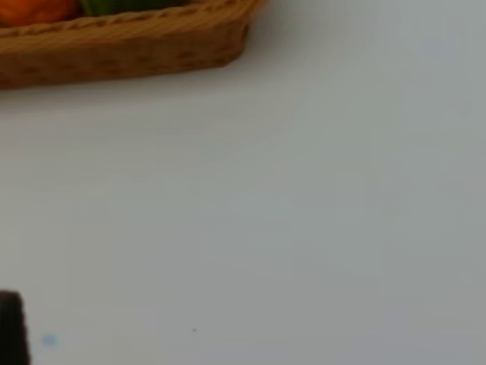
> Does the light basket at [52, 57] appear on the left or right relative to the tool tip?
Left
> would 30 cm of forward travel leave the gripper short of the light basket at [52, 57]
Yep
